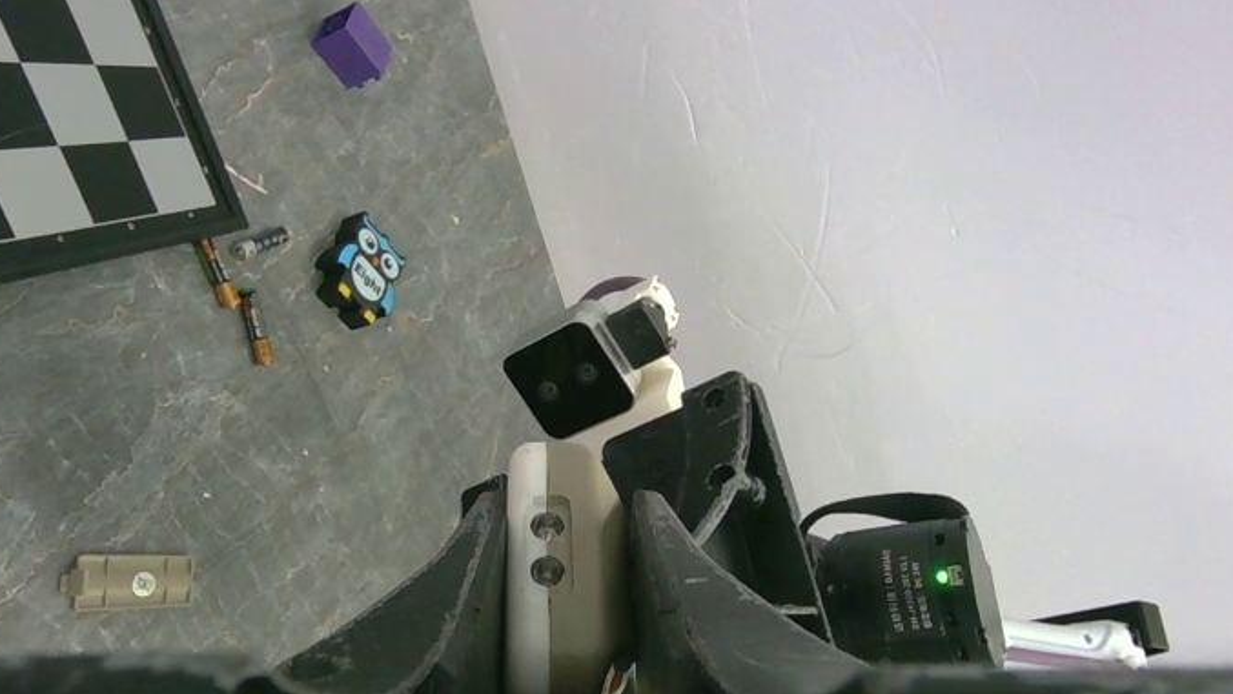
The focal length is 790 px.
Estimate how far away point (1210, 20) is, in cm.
57.7
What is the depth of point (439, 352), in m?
0.60
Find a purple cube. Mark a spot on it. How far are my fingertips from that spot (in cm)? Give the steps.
Where the fingertips would meet: at (572, 505), depth ~ 14.9 cm
Purple cube: at (352, 48), depth ~ 52.8 cm
Forward = object depth - fingertip depth = 52.8 - 14.9 = 37.9 cm
Right of the fingertips ~ -15.3 cm
Down from the fingertips ~ -26.0 cm
Straight-line distance = sqrt(forward**2 + right**2 + down**2) = sqrt(37.9**2 + (-15.3)**2 + (-26.0)**2) = 48.4 cm
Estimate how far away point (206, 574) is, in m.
0.39
